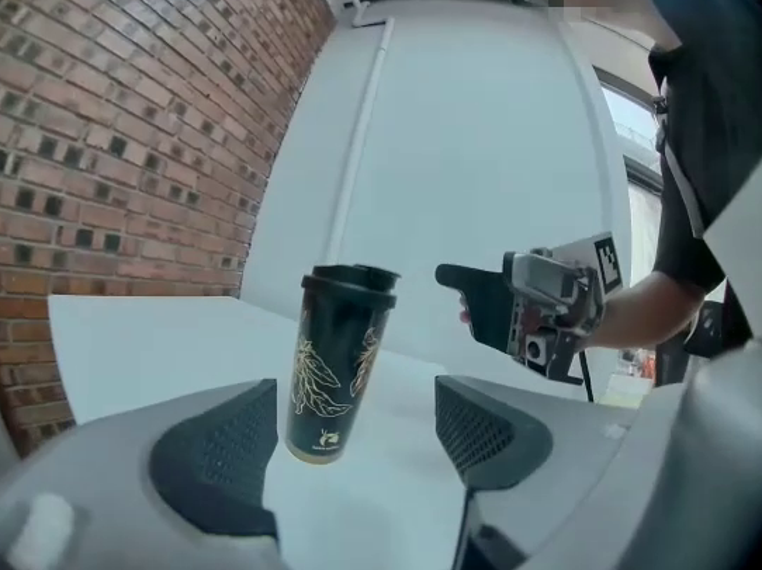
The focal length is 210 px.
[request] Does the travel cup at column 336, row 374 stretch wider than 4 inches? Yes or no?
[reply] No.
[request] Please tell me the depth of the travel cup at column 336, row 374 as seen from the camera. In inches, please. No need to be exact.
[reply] 6 inches.
